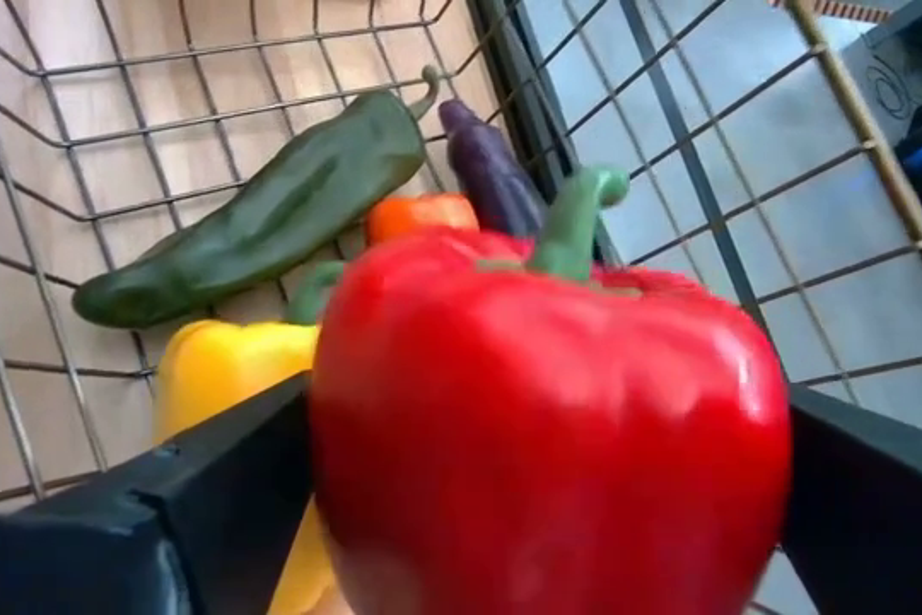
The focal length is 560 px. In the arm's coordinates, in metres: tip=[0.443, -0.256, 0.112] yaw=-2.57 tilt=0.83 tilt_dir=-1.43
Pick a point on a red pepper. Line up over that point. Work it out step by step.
Red pepper: at (552, 393)
Where the gripper would land: (517, 403)
Error right in the picture: about -0.013 m (measured parallel to the ground, though from here the point appears right of the landing spot)
Error up in the picture: about -0.006 m
Picture right, in the arm's axes = (cos(yaw), sin(yaw)) = (cos(-2.57), sin(-2.57)) = (-0.841, -0.541)
Picture up, in the arm's axes = (-sin(yaw), cos(yaw)) = (0.541, -0.841)
Move = error right * picture right + error up * picture up = -0.013 * (-0.841, -0.541) + (-0.006) * (0.541, -0.841) = (0.008, 0.012) m
Goal = tip + move = (0.443, -0.256) + (0.008, 0.012) = (0.451, -0.244) m
Distance to move = sqrt(0.008^2 + 0.012^2) = 0.014 m
Lined up before moving (within 0.02 m)? 0.014 < 0.02, so yes
